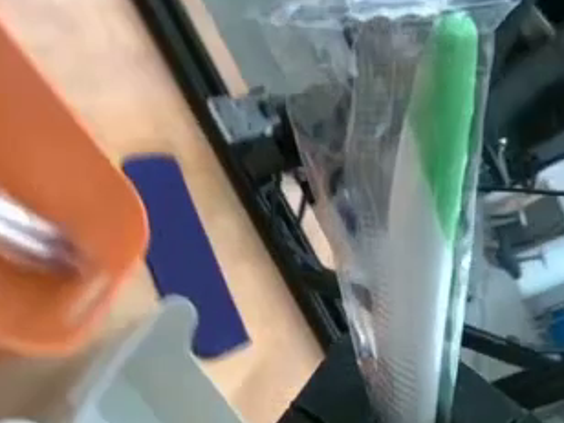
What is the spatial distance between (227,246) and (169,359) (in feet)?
0.72

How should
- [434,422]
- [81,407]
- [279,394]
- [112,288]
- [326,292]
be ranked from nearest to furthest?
[434,422] < [81,407] < [112,288] < [279,394] < [326,292]

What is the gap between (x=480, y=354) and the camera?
67.7cm

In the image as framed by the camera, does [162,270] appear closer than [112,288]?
No

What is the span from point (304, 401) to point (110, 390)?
357 millimetres

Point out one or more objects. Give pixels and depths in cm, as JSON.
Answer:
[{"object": "green toothbrush", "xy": [425, 193], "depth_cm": 7.5}]

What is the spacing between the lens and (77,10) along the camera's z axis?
1.872 ft

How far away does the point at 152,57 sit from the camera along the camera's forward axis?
0.65m

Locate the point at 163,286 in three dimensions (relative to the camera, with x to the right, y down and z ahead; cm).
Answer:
(-9.6, 6.2, 49.5)

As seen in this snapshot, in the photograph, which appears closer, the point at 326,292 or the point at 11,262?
the point at 11,262

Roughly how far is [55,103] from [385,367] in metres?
0.33

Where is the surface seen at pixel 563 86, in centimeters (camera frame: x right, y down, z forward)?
(10.7, -4.7, 22.0)

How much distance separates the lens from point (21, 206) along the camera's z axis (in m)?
0.38

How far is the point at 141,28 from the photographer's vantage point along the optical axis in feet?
2.16

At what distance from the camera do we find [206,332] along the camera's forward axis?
515 mm

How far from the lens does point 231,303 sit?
56.7cm

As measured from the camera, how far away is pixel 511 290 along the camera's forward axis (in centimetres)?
473.5

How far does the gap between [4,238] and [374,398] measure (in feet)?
1.03
